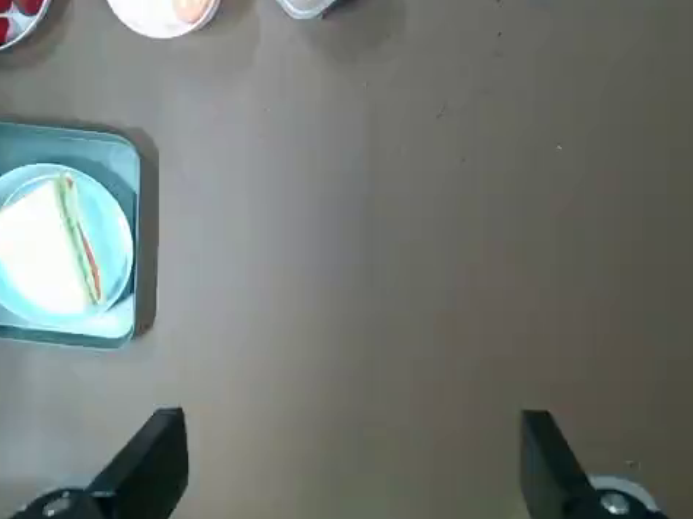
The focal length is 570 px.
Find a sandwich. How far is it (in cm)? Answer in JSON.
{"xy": [38, 239], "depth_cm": 58.9}
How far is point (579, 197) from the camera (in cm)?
61.7
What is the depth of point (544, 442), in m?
0.124
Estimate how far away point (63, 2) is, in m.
0.608
